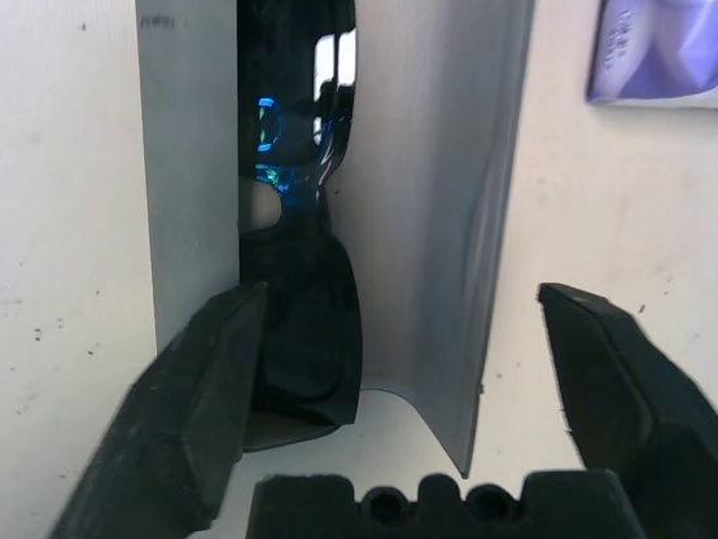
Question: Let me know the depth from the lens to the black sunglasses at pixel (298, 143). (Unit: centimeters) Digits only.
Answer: 12.5

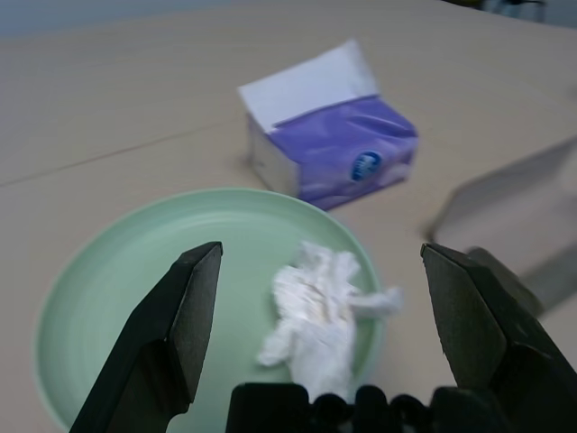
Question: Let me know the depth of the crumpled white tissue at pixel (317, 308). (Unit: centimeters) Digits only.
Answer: 17.5

